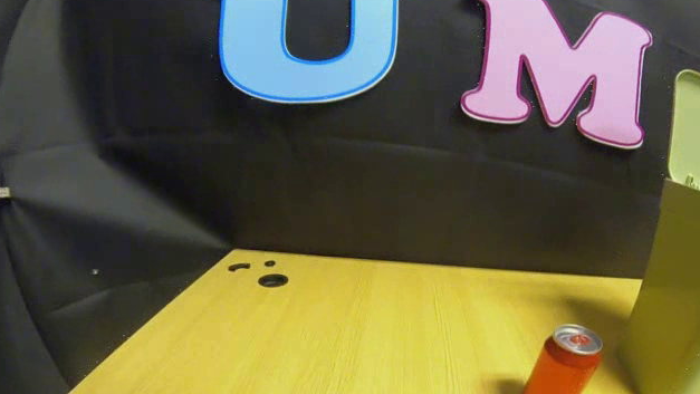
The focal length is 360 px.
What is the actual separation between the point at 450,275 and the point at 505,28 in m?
0.525

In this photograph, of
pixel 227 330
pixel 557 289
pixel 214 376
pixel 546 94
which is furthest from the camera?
pixel 557 289

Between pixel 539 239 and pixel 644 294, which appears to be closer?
pixel 644 294

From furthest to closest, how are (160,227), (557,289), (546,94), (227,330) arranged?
(160,227), (557,289), (546,94), (227,330)

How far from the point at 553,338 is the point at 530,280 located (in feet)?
1.268

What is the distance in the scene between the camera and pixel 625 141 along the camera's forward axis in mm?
511

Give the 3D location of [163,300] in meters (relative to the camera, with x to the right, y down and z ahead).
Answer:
(-0.408, 0.237, 0.670)

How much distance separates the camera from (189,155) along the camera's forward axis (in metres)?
0.645

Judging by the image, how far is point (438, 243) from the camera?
658 mm

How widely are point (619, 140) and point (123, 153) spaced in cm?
95.7

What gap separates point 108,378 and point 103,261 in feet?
1.332

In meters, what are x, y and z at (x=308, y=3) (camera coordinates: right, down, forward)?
(-0.065, -0.381, 0.526)

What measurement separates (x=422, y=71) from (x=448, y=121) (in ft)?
0.337

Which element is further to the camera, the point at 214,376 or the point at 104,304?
the point at 104,304

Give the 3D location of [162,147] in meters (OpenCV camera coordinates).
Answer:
(-0.366, -0.128, 0.640)

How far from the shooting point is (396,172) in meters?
0.621

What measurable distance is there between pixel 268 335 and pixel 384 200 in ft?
1.110

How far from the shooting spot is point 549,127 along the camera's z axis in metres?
0.547

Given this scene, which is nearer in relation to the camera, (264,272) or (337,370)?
(337,370)

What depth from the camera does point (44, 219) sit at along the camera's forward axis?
51.8 centimetres

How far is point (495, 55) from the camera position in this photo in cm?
52.2

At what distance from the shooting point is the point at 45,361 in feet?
1.439

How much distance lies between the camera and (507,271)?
0.663 meters
